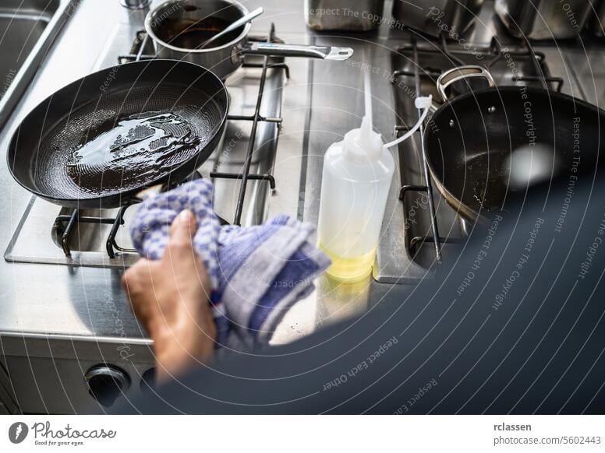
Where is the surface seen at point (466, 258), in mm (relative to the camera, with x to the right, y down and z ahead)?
(152, 30, 504)

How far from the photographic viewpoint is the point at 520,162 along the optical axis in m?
0.56

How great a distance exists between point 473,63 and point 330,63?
0.62 ft

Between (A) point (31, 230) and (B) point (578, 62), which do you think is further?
(B) point (578, 62)

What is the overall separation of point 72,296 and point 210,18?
1.21 ft

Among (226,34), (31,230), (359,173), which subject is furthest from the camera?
(226,34)

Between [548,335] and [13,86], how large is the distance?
0.63 metres

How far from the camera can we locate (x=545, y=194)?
0.54 meters

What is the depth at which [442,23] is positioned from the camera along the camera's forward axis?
2.31ft

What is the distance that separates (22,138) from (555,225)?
52cm

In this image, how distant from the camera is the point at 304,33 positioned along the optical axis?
0.72m

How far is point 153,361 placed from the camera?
18.0 inches

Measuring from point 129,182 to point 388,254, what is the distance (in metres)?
0.25

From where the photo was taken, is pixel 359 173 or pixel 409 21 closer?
pixel 359 173

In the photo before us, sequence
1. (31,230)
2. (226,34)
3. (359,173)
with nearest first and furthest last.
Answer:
1. (359,173)
2. (31,230)
3. (226,34)

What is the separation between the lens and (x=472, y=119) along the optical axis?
0.56 m

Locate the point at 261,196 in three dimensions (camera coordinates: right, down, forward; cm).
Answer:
(-4, -3, 56)

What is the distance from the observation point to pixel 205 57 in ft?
1.93

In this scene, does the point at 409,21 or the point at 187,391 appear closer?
the point at 187,391

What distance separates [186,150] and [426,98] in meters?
0.23

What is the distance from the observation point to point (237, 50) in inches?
23.5

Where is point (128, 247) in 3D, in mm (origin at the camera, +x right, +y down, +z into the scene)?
(-166, 20, 518)

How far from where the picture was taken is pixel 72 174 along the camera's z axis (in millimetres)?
518
